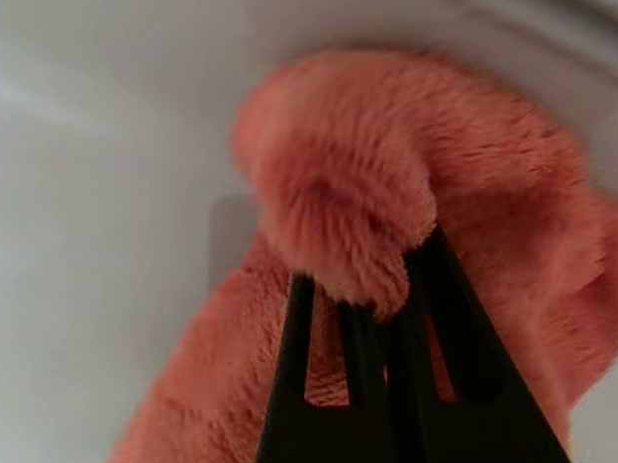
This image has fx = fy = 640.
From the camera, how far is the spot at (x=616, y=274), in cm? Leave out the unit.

15.6

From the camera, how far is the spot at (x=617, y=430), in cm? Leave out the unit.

18.1

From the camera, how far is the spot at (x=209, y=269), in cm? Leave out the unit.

15.6

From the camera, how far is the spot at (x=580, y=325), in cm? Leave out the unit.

15.5

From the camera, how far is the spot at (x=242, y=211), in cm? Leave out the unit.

15.1

